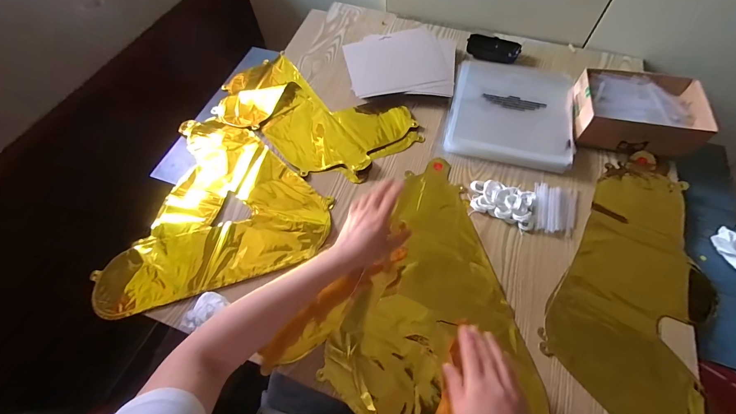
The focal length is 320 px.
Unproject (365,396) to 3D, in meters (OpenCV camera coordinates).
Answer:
(-0.004, 0.247, 0.418)

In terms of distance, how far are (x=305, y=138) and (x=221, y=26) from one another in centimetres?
72.5

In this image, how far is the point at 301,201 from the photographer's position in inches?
21.89

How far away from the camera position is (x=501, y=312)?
17.69 inches

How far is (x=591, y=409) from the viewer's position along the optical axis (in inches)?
15.75

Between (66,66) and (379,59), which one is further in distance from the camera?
(66,66)

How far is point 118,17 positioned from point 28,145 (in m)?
0.40

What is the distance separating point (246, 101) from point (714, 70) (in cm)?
99.3

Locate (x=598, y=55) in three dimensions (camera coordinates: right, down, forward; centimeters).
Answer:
(51.0, -33.5, 70.9)

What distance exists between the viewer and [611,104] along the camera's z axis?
0.56 m

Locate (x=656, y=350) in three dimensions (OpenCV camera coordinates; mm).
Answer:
(370, 185, 412)

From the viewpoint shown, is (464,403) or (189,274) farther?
(189,274)

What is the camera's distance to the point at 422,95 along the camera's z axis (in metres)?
0.66

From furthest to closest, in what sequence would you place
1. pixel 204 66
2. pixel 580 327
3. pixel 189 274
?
pixel 204 66, pixel 189 274, pixel 580 327

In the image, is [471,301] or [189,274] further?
[189,274]

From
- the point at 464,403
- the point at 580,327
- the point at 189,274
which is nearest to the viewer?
the point at 464,403

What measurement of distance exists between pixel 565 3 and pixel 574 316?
25.17 inches

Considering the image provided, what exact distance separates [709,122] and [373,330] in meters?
0.63

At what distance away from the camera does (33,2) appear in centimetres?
66.9

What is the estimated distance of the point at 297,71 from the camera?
711mm

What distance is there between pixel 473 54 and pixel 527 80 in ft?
0.42

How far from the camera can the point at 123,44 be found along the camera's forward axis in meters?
0.90

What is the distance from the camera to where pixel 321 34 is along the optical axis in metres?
0.77
